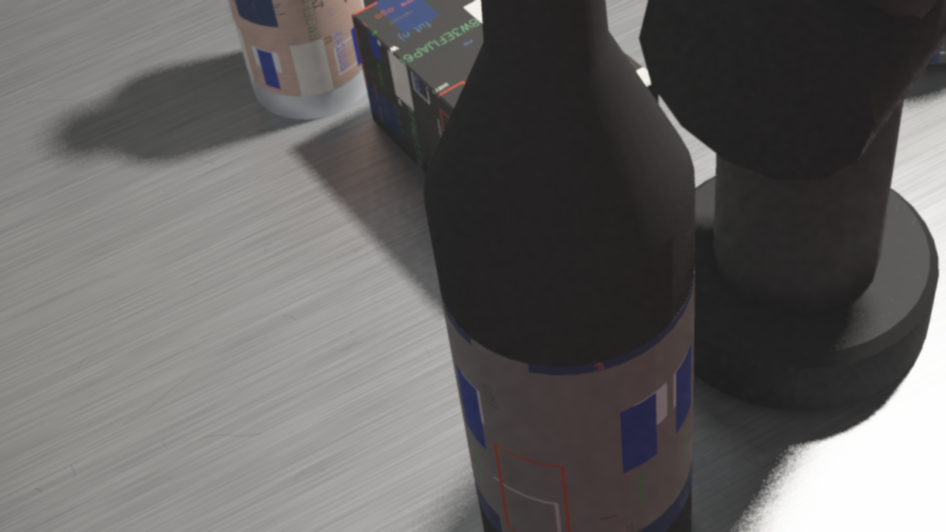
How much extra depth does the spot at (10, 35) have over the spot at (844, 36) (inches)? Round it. 13 inches.
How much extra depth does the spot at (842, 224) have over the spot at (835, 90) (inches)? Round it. 3 inches.
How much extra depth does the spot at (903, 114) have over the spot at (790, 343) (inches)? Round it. 5 inches.
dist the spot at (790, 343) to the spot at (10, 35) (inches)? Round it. 17 inches.
